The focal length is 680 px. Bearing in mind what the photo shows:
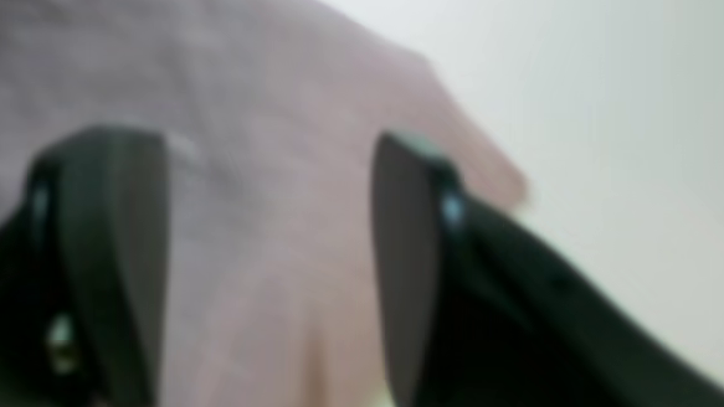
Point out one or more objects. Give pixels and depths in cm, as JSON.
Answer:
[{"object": "t-shirt", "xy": [217, 57], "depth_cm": 19.7}]

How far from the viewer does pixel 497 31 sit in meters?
0.215

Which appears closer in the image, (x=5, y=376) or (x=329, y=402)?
(x=5, y=376)

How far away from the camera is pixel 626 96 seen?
0.220m

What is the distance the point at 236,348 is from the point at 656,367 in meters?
0.137

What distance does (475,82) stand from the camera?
212 mm

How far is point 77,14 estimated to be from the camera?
19.0cm

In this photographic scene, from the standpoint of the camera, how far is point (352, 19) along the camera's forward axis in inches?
8.16

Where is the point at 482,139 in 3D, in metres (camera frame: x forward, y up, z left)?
(0.209, 0.019, -0.034)

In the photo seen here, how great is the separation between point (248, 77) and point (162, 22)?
30 millimetres

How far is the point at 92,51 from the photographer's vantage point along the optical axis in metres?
0.189

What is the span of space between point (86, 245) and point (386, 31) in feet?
0.475

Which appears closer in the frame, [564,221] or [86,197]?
[86,197]

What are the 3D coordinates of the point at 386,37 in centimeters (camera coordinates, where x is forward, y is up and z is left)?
(20.8, 4.9, -0.6)

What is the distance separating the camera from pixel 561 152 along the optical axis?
214 millimetres

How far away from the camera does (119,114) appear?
187 mm

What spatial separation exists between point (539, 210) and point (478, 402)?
13.1cm
